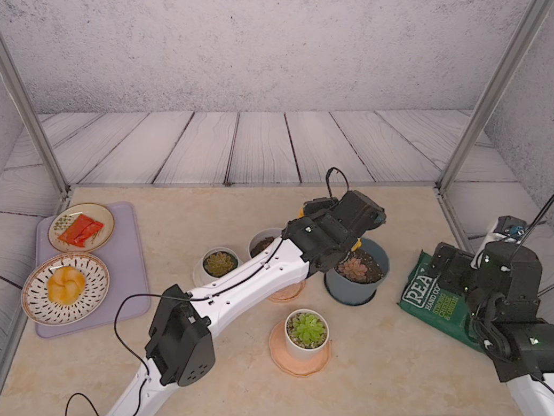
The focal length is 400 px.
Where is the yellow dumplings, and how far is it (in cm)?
(66, 285), 97.4 cm
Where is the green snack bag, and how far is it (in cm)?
(421, 294), 96.1 cm
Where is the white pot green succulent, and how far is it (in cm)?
(306, 330), 81.5 cm
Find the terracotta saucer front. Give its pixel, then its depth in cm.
(288, 364), 87.8 cm
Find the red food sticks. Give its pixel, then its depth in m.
(81, 228), 1.098 m
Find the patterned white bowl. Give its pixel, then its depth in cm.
(65, 289), 96.4 cm
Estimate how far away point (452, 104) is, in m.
1.07
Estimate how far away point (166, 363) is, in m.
0.58
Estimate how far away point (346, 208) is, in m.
0.64
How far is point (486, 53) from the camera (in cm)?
95.9
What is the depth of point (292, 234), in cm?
61.4
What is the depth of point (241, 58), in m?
0.97
